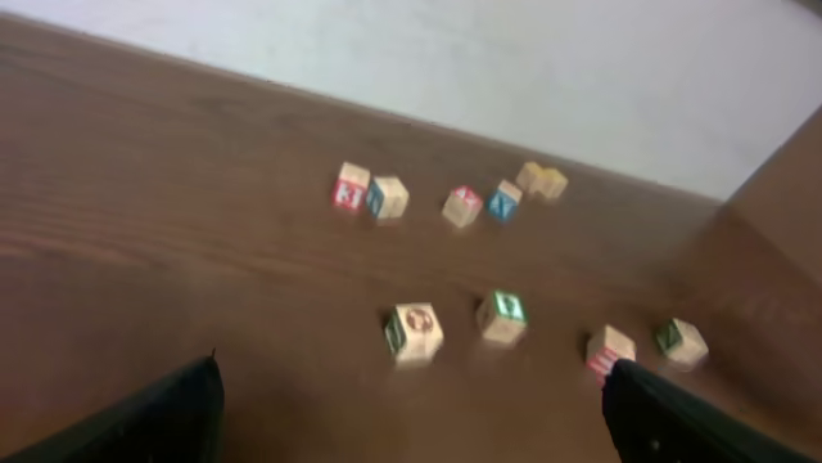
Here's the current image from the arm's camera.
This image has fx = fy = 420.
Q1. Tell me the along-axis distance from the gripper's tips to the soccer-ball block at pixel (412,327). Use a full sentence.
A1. In the gripper's forward direction, the gap from the tips to the soccer-ball block at pixel (412,327) measures 16.5 cm.

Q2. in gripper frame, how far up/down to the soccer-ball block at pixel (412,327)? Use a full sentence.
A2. The up/down move of the end effector in its own frame that lines it up with the soccer-ball block at pixel (412,327) is 11.8 cm down.

